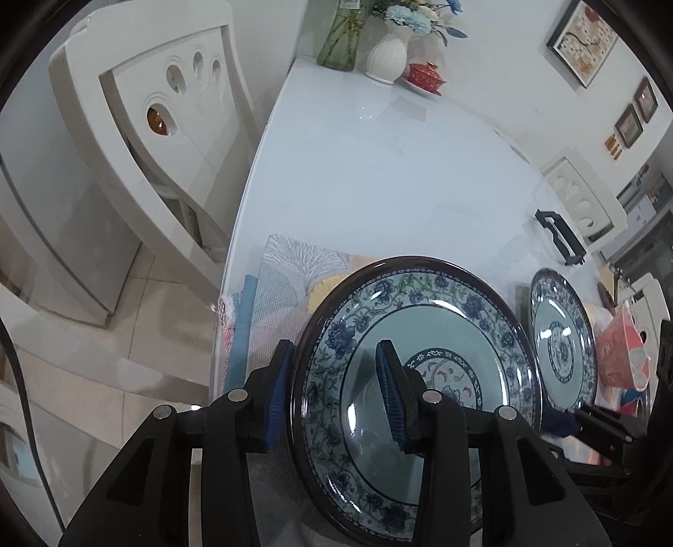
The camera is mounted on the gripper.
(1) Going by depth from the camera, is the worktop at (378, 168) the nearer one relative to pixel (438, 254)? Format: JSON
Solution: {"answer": false}
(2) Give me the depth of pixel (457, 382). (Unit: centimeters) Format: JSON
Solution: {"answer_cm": 13.6}
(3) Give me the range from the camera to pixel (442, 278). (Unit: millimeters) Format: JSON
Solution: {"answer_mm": 155}
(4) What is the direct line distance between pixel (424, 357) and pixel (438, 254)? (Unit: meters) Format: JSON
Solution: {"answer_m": 0.102}
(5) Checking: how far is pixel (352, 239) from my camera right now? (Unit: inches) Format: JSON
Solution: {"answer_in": 7.4}
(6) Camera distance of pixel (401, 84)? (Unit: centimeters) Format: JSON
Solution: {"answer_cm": 52.7}
